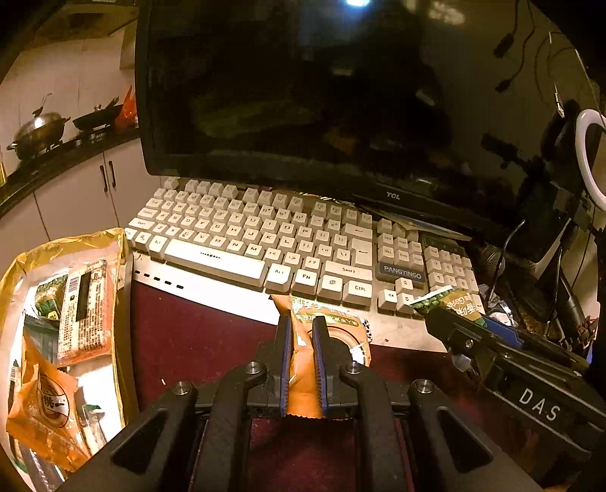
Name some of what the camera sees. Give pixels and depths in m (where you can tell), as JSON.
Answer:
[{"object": "white keyboard", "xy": [265, 242], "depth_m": 0.225}, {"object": "dark monitor", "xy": [303, 95], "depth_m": 0.202}, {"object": "orange snack packet", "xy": [333, 322], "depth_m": 0.129}, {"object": "open yellow bag", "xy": [76, 242]}, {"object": "green packet", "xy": [451, 301], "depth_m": 0.127}, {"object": "ring light", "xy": [581, 151]}]

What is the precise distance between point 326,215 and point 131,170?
1.12m

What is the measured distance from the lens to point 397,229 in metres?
0.26

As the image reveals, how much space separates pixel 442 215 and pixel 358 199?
122 millimetres

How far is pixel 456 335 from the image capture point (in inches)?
3.97

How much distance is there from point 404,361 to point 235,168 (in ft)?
0.94

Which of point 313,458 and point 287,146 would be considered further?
point 287,146

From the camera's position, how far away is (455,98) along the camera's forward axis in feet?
0.54

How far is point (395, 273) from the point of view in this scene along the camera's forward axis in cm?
22.4

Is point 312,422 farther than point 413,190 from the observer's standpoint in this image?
No

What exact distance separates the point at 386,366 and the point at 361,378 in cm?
12.0

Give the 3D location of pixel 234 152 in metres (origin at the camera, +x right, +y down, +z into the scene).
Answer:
(-0.082, -0.135, 0.258)

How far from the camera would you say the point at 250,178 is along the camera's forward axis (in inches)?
11.04

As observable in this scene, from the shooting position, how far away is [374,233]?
0.856 feet

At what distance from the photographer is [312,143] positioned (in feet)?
0.79

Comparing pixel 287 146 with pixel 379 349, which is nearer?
pixel 379 349

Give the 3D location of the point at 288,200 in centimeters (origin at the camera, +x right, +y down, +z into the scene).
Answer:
(-1.4, -7.2, 27.0)

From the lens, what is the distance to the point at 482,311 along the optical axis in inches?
7.65
